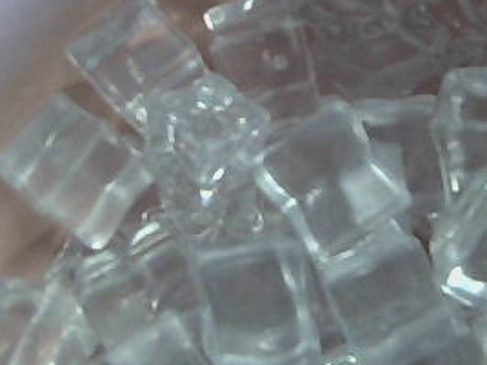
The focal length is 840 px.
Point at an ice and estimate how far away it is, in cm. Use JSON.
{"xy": [135, 55], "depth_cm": 17.2}
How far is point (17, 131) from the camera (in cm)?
17.7
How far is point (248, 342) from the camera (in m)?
0.16
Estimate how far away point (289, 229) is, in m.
0.17
